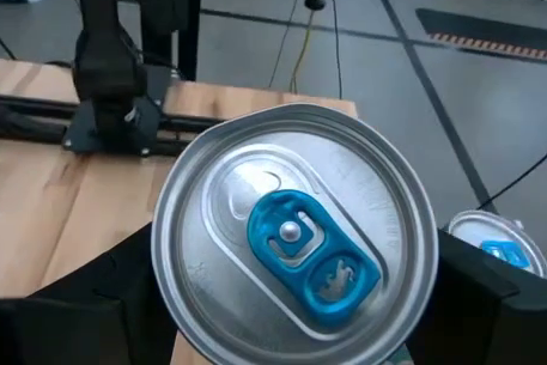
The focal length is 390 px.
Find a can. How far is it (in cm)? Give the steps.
Position in the image: (293, 192)
Edge pixels: (152, 235), (436, 233)
Size in pixels = sqrt((436 - 152)^2 + (235 - 233)^2) = 284 px
Real size ≈ 5.8 cm
Distance from the camera = focal length * real size / size in pixels = 390 * 5.8 / 284 = 8.0 cm
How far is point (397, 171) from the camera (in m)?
0.086
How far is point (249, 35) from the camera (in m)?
2.386
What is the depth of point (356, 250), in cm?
7.8
